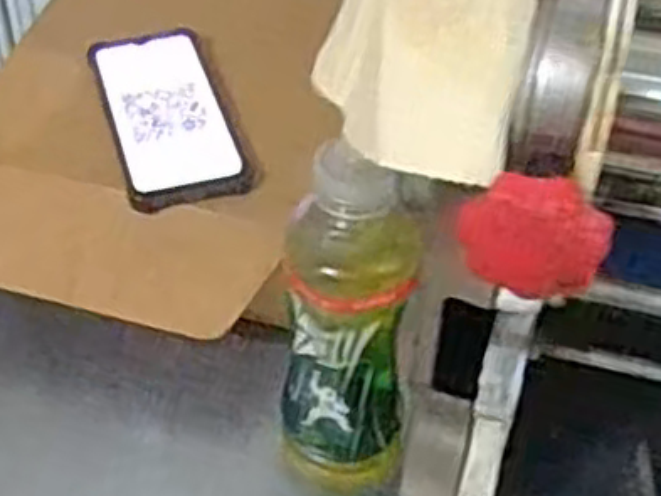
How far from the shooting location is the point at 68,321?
27.19 inches

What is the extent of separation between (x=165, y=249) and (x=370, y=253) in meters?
0.181

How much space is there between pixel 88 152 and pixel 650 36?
0.381 metres

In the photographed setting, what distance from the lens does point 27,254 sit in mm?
670

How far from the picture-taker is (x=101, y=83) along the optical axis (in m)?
0.746

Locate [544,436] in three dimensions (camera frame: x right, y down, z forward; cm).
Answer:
(11.9, 10.7, 66.2)

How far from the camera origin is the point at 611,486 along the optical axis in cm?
65.0

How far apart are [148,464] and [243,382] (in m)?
0.077

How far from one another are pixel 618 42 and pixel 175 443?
408 mm

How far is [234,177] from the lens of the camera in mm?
700

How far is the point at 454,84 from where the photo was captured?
0.360 metres

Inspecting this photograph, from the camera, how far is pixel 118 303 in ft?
2.195

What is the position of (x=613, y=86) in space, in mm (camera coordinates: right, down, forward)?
(87, -51, 364)

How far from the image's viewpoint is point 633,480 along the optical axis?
653mm

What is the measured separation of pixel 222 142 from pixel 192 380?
155mm

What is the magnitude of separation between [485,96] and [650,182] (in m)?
0.110

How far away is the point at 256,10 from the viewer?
82.4 centimetres

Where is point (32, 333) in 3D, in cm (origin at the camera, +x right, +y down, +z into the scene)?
(-18.9, 5.4, 68.6)
